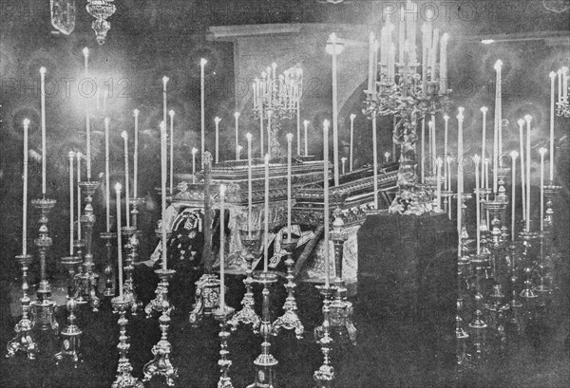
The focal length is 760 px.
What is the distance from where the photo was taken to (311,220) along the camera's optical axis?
3.90m

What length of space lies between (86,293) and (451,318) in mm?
1692

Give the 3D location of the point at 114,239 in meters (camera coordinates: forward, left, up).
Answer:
(4.24, 0.95, -0.25)

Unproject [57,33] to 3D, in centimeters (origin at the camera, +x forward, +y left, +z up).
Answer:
(492, 147, 103)

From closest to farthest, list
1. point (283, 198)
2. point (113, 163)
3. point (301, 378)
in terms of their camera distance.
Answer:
point (301, 378), point (283, 198), point (113, 163)

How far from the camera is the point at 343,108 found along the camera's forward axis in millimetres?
7027

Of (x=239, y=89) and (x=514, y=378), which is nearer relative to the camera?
(x=514, y=378)

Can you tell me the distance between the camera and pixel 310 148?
22.2 ft

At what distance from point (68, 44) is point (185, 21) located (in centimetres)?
136

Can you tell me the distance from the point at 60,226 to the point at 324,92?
118 inches

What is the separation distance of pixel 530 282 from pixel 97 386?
7.25 feet

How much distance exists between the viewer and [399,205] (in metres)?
3.04

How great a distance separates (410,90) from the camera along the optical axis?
2.98 metres

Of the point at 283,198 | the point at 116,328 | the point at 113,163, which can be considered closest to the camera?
the point at 116,328

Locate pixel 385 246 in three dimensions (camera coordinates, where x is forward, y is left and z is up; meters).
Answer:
(2.96, -0.39, -0.20)

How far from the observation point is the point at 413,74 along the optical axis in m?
2.97

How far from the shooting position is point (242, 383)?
2607 mm

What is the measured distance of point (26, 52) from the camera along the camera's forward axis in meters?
4.63

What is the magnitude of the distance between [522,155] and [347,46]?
138 inches

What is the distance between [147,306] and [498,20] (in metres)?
4.01

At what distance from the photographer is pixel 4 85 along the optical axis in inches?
176

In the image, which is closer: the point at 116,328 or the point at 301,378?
the point at 301,378
